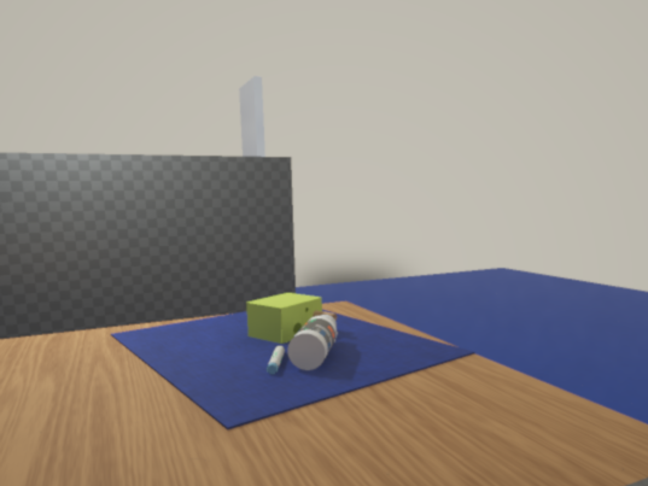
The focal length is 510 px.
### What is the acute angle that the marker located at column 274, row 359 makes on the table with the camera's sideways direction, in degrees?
88

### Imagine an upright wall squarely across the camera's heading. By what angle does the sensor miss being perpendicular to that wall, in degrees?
85

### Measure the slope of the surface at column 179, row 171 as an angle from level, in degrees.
90

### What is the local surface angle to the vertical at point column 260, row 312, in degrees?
0

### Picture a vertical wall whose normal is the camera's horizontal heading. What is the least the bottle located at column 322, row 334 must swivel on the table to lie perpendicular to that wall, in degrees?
11

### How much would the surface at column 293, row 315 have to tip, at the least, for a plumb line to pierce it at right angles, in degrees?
90

